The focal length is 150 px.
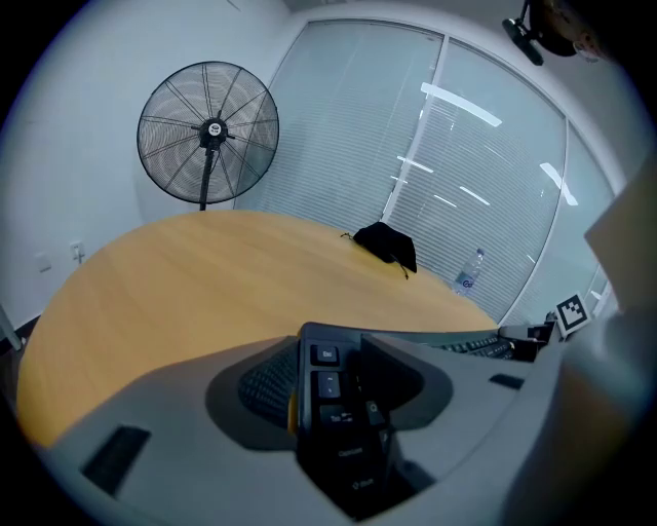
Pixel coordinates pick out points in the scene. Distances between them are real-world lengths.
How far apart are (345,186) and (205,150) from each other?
767mm

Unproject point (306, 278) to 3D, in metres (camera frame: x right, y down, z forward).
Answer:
(-0.035, 0.025, 0.241)

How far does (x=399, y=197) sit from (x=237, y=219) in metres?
0.74

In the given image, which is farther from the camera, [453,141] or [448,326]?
[453,141]

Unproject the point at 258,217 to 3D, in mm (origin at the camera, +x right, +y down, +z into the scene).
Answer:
(-221, -145, 452)

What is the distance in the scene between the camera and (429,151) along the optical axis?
1.969 feet

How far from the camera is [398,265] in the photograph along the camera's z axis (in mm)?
523

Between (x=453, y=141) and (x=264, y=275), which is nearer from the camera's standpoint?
(x=264, y=275)

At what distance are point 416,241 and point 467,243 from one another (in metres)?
0.30

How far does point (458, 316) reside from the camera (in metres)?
0.32

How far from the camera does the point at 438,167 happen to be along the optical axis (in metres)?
0.61

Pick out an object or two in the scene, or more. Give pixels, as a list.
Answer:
- standing fan (210, 135)

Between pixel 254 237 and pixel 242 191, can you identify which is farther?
pixel 242 191

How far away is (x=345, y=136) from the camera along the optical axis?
69.4 centimetres

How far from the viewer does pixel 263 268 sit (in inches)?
8.76

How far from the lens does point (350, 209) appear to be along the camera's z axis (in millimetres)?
813

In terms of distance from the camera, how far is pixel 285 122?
2.439 ft

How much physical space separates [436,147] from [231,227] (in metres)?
0.96
